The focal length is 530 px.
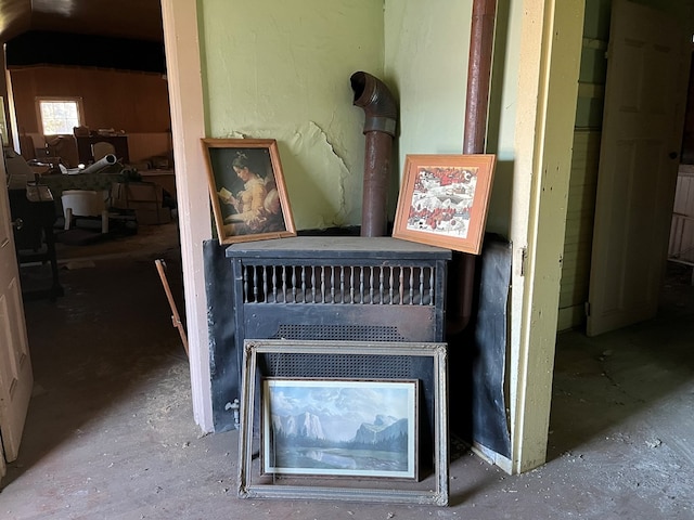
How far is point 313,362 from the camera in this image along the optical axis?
192cm

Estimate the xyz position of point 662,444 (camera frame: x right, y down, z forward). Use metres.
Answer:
(1.29, 0.76, 2.17)

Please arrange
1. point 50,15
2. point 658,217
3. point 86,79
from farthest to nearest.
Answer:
point 86,79 > point 50,15 > point 658,217

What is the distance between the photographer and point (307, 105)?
220 cm

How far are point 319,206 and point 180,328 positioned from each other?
2.85ft

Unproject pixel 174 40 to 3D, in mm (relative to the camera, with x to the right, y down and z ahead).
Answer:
(-624, -792, 1910)

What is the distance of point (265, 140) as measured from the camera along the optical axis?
2104 mm

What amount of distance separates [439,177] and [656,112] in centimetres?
207

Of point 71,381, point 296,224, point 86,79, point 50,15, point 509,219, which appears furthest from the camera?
point 86,79

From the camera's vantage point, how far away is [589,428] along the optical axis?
2.29m

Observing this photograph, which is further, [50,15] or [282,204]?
[50,15]

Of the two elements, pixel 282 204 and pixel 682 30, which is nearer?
pixel 282 204

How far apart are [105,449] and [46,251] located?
2.98 metres

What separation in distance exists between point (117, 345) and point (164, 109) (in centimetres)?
847

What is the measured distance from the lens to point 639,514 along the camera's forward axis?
1766 mm

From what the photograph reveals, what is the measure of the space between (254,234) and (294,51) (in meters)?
0.76

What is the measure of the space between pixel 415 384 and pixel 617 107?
2.17m

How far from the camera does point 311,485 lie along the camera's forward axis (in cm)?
187

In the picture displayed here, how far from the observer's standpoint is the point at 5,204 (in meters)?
2.46

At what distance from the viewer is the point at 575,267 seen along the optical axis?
3.27m

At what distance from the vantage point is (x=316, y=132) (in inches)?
88.2

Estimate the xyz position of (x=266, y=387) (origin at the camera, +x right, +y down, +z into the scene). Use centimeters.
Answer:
(-29, 46, 193)

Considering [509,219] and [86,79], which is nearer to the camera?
[509,219]
